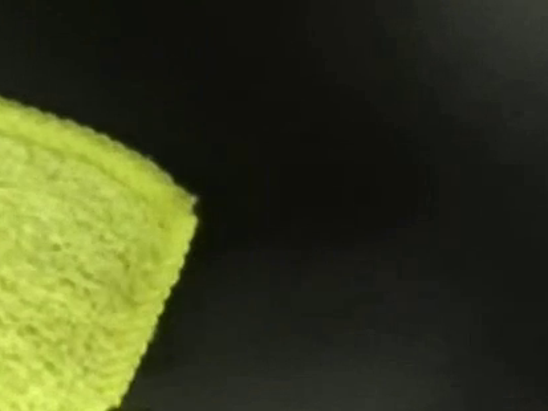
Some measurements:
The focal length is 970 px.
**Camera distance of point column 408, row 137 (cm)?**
17.6 cm

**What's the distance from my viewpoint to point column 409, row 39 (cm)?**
17.4 cm

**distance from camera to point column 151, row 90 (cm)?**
17.5 cm

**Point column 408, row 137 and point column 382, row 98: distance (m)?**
0.008 m

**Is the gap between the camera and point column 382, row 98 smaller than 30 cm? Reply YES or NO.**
YES

